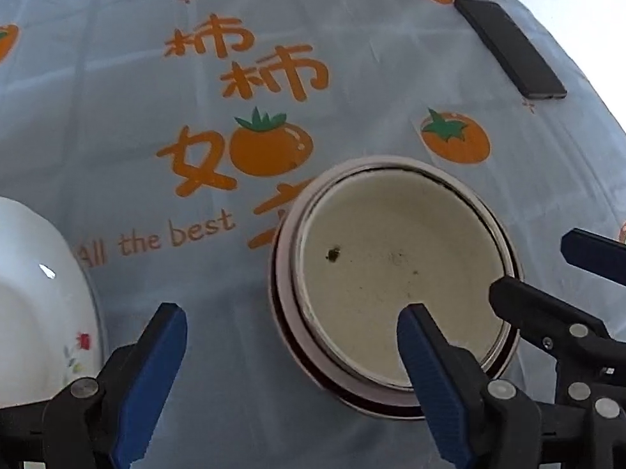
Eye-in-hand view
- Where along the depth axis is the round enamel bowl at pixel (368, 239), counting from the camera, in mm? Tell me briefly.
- I'd estimate 213 mm.
